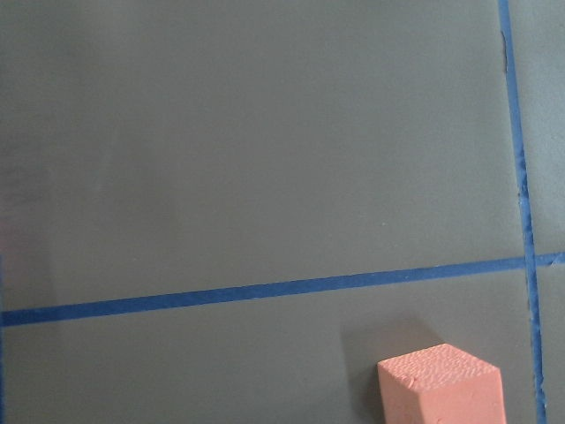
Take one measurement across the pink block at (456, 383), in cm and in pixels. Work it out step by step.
True size ≈ 8.2 cm
Endpoints: (380, 383), (500, 383)
Size in pixels = 500 - 380 = 120 px
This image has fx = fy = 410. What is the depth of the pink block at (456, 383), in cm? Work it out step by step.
Distance = focal length * true size / size in pixels = 410 * 8.2 / 120 = 28.0 cm
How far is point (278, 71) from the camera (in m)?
0.303
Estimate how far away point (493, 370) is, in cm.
27.2
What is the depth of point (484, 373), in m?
0.271
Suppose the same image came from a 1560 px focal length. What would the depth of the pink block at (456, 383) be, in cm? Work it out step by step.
Distance = focal length * true size / size in pixels = 1560 * 8.2 / 120 = 106.6 cm
